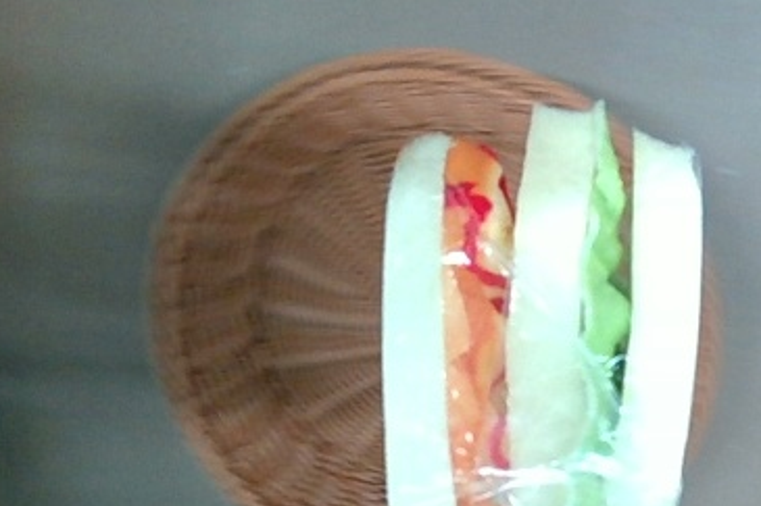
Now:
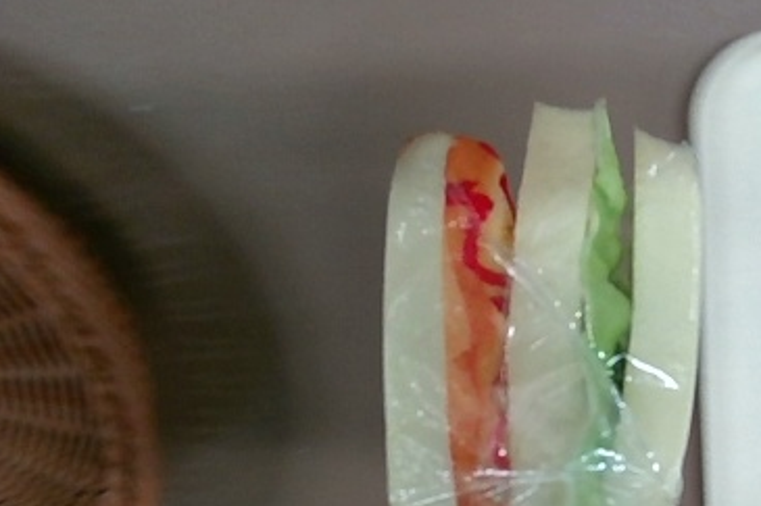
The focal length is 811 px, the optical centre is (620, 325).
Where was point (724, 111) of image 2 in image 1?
out of view
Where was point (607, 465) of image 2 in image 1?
moved
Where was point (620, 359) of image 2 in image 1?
moved
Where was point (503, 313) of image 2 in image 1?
moved
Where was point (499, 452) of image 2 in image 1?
moved
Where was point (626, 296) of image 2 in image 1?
moved
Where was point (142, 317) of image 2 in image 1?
hidden
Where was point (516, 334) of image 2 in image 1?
moved
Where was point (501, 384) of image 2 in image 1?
moved
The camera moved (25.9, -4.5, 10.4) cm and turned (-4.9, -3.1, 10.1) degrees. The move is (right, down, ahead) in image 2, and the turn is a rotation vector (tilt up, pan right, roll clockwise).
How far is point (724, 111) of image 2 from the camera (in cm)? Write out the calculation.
In image 1: out of view, so can't triangulate
Depth ≈ 32.8 cm
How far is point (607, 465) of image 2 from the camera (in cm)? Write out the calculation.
In image 1: it moved, so can't triangulate
Depth ≈ 12.5 cm
